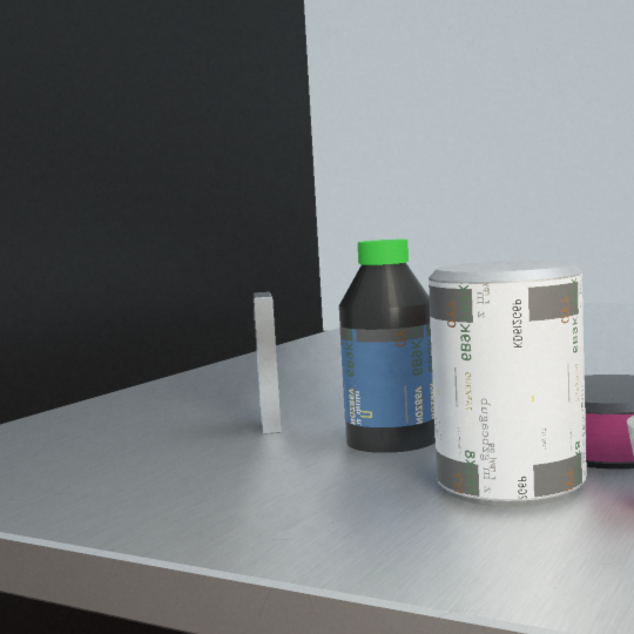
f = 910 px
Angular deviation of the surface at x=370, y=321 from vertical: 0°
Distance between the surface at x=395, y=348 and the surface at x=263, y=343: 10.0cm
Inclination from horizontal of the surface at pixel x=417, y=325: 89°
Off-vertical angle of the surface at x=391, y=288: 32°
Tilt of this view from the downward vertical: 83°
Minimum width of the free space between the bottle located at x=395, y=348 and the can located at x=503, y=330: 4.8cm
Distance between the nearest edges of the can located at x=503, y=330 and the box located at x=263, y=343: 14.5cm
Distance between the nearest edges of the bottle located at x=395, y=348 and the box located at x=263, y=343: 4.9cm
